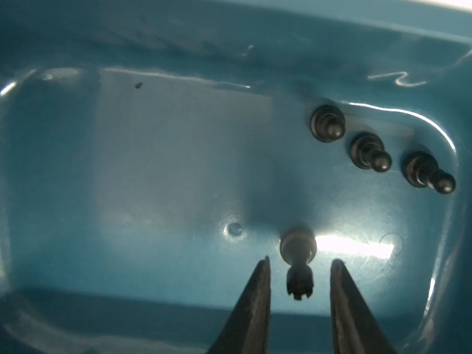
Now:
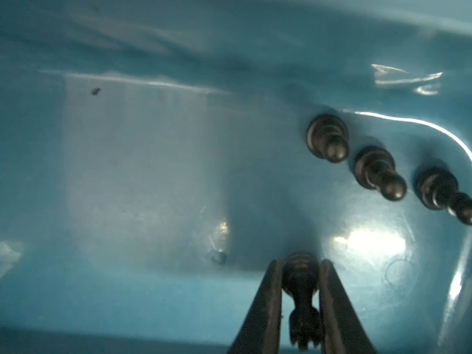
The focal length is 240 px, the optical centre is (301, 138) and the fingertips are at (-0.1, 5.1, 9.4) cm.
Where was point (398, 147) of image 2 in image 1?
[387, 134]
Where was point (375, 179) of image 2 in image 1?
[366, 158]
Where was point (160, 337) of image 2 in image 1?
[182, 301]
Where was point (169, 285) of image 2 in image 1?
[191, 254]
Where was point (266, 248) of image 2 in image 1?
[274, 221]
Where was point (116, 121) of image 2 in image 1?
[154, 110]
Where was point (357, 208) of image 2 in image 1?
[353, 186]
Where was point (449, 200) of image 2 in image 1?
[428, 175]
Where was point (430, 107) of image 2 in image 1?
[414, 99]
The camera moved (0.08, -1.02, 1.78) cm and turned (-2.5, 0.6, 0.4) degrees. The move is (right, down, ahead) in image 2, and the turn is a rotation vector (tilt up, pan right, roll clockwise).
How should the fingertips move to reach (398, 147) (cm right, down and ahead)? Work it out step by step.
In image 1: (387, 134)
Lens distortion: small
With the camera's turn undone = (387, 134) rotated by (2.5, -0.6, -0.4) degrees = (384, 123)
Parallax in y = 123 - 147 = -24 px
Pixels from centre = 123 - 138 = -15 px
Depth = (focal length * move down - pixels from centre * move ahead) / parallax = (240 * (-1.02) - (-15) * 1.78) / (-24) = (-244.8 - (-26.7)) / (-24) = -218.1 / (-24) = 9.1 cm
Right of the camera = (x - centre x) * depth / focal length = (398 - 301) * 9.1 / 240 = 3.7 cm
Down from the camera = (y - centre y) * depth / focal length = (147 - 138) * 9.1 / 240 = 0.3 cm
From the fingertips = (right, down, depth) - fingertips = (3.7, 0.3, 9.1) - (-0.1, 5.1, 9.4) = (3.8, -4.8, -0.3) cm
Between the fingers? no
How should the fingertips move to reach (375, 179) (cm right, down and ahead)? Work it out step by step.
In image 1: (366, 158)
Lens distortion: small
With the camera's turn undone = (366, 158) rotated by (2.5, -0.6, -0.4) degrees = (363, 147)
Parallax in y = 147 - 179 = -32 px
Pixels from centre = 147 - 138 = 9 px
Depth = (focal length * move down - pixels from centre * move ahead) / parallax = (240 * (-1.02) - 9 * 1.78) / (-32) = (-244.8 - 16.02) / (-32) = -260.82 / (-32) = 8.2 cm
Right of the camera = (x - centre x) * depth / focal length = (375 - 301) * 8.2 / 240 = 2.5 cm
Down from the camera = (y - centre y) * depth / focal length = (179 - 138) * 8.2 / 240 = 1.4 cm
From the fingertips = (right, down, depth) - fingertips = (2.5, 1.4, 8.2) - (-0.1, 5.1, 9.4) = (2.6, -3.7, -1.2) cm
Between the fingers? no
